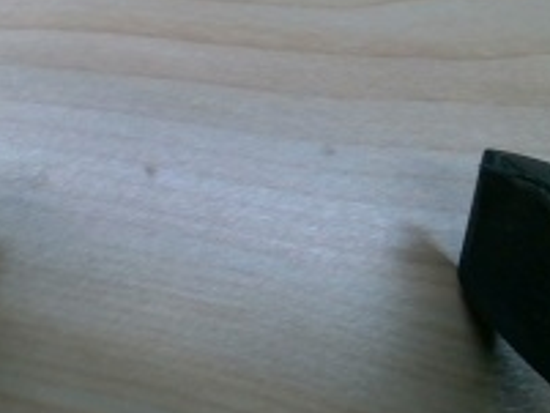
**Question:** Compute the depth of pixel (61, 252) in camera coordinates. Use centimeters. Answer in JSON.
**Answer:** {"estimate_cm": 9.5}

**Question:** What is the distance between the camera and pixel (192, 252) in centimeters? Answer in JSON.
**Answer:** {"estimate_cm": 9.9}

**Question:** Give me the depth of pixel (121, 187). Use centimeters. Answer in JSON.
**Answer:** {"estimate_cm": 10.2}

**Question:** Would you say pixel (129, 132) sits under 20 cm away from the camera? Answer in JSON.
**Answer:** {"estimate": true}

